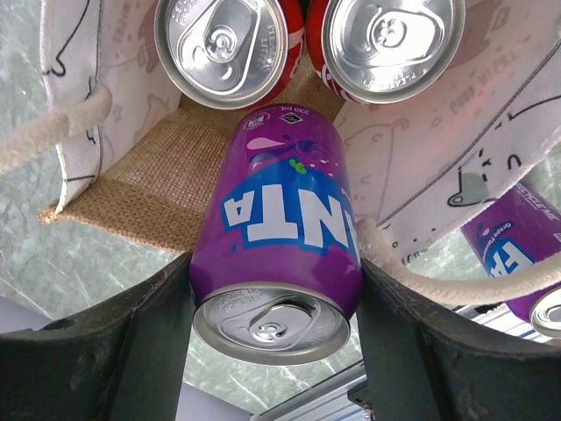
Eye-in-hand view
What's the purple can at (275, 274)'s width? Roughly is fine.
2 in
What's the span of the purple can at (275, 274) along its longest direction?
A) 5 in
B) 8 in
A) 5 in
From the beverage at (230, 53), how far is the purple can at (275, 274)? Roughly is fine.
4 in
